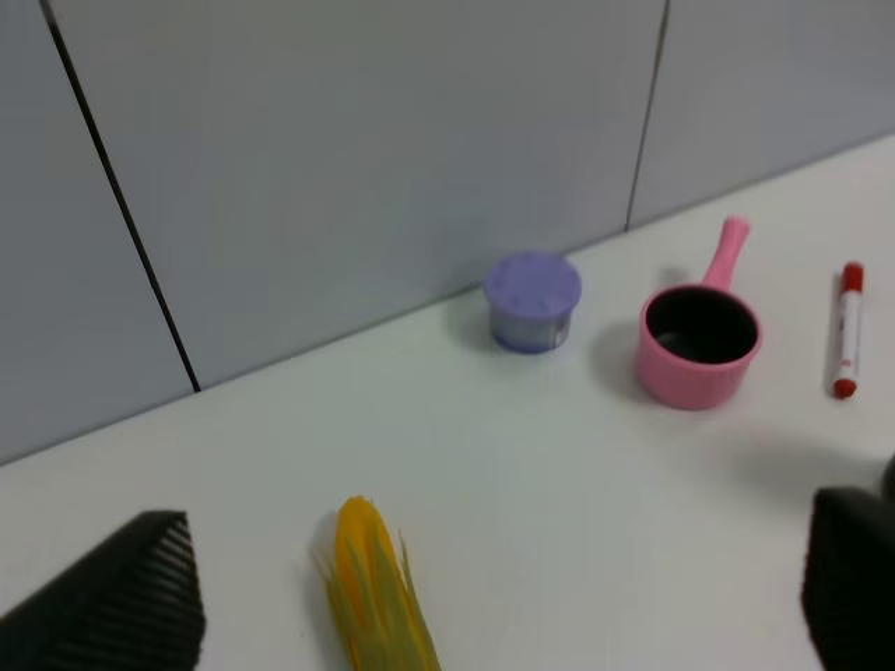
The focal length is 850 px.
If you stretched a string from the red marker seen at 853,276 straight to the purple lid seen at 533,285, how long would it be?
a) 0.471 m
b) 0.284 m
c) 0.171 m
b
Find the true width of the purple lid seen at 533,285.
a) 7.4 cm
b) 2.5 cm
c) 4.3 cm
a
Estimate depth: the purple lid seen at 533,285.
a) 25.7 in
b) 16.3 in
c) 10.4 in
a
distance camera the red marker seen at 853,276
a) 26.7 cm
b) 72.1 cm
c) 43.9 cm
b
